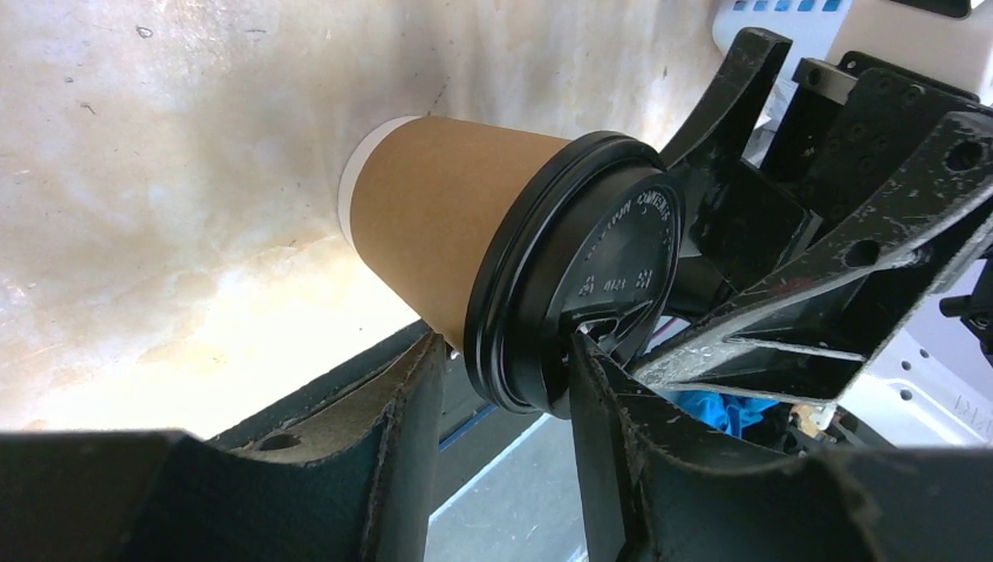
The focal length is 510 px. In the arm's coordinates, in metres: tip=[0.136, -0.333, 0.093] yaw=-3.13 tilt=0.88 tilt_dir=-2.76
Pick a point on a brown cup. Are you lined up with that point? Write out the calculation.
Brown cup: pixel (439, 170)
Where the gripper would land if lowered straight down: (347, 254)
Gap right in the image: about 0.009 m
Gap up in the image: about 0.044 m
Image right, in the arm's axes = (cos(yaw), sin(yaw)) = (cos(-3.13), sin(-3.13)) = (-1.000, -0.012)
Image up, in the arm's axes = (-sin(yaw), cos(yaw)) = (0.012, -1.000)
Move = gap right * image right + gap up * image up = 0.009 * (-1.000, -0.012) + 0.044 * (0.012, -1.000) = (-0.008, -0.044) m
Goal = tip + move = (0.136, -0.333) + (-0.008, -0.044) = (0.128, -0.377) m
Length of the move = sqrt((-0.008)^2 + (-0.044)^2) = 0.045 m
Lined up (within 0.02 m)? 0.045 >= 0.02, so no
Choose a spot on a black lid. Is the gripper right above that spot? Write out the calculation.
Black lid: pixel (577, 268)
Where the gripper would land if lowered straight down: (347, 254)
Gap right in the image: about 0.006 m
Gap up in the image: about 0.032 m (measured parallel to the ground, though from here the point appears below the landing spot)
Image right, in the arm's axes = (cos(yaw), sin(yaw)) = (cos(-3.13), sin(-3.13)) = (-1.000, -0.012)
Image up, in the arm's axes = (-sin(yaw), cos(yaw)) = (0.012, -1.000)
Move = gap right * image right + gap up * image up = 0.006 * (-1.000, -0.012) + 0.032 * (0.012, -1.000) = (-0.006, -0.032) m
Goal = tip + move = (0.136, -0.333) + (-0.006, -0.032) = (0.130, -0.365) m
Length of the move = sqrt((-0.006)^2 + (-0.032)^2) = 0.033 m
Lined up (within 0.02 m)? 0.033 >= 0.02, so no
